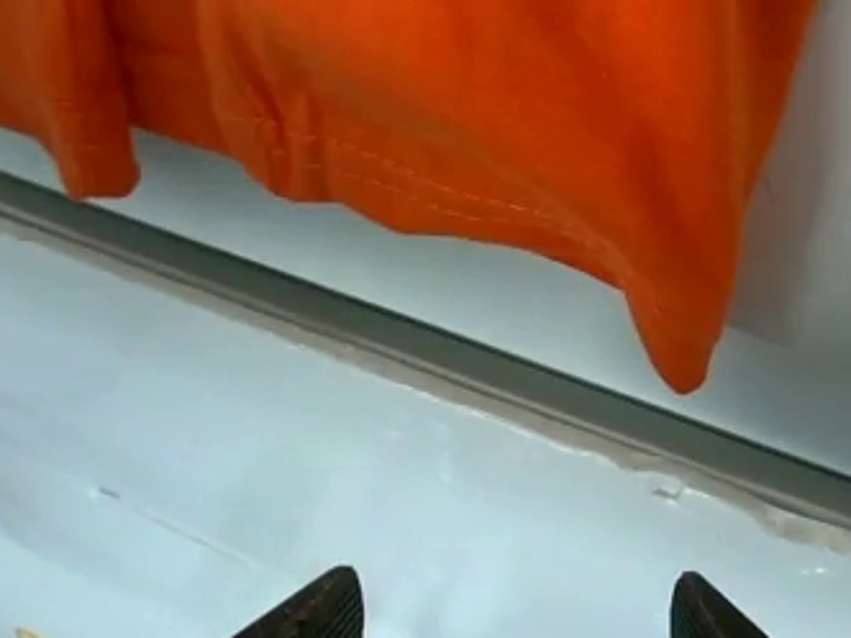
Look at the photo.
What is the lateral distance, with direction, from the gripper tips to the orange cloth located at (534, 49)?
Right 0.3 centimeters.
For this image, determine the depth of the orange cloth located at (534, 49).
11.8 centimeters.
